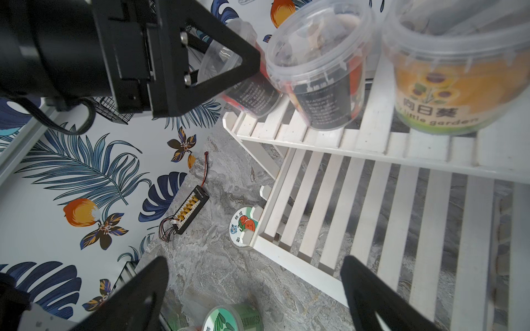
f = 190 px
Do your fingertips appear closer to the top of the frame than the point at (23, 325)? Yes.
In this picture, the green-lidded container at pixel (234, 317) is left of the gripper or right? Left.
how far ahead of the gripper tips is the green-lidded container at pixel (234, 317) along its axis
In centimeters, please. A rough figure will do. 11 cm.
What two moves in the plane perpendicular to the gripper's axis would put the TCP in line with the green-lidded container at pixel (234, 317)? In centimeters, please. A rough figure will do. 4 cm left / 28 cm down.
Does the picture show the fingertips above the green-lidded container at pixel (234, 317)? Yes.
